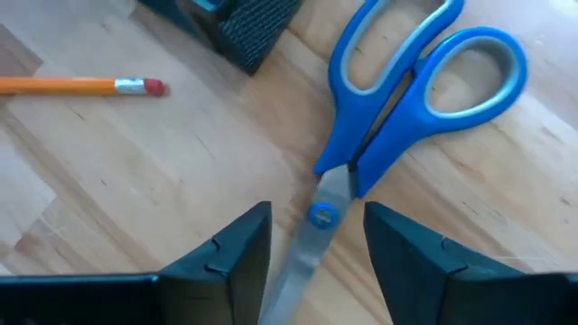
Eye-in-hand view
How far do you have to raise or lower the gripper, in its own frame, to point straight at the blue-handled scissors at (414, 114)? up 3.2 centimeters
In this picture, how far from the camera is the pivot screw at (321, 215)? approx. 12.6 centimeters
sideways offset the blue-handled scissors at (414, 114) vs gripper right 3.9 centimeters
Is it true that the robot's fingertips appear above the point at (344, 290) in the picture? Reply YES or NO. YES
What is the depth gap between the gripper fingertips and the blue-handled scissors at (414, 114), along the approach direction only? approx. 2.6 centimeters
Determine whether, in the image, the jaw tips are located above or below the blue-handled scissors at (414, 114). below
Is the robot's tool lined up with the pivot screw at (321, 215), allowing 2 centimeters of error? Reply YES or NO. YES
